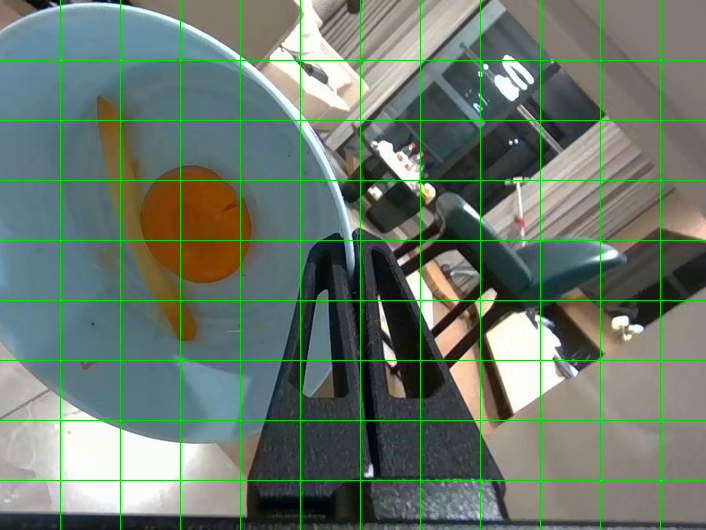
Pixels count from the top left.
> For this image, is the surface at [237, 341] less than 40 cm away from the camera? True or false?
True.
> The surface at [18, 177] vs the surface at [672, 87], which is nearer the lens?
That would be the surface at [18, 177].
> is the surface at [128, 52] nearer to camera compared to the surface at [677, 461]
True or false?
True.
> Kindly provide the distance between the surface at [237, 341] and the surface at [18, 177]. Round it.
They're about 10 cm apart.
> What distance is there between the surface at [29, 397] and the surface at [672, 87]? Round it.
Estimated: 83 cm.
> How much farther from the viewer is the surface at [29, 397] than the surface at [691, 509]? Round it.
Estimated 18 cm.
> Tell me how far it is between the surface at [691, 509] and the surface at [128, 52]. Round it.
It comes to 53 cm.
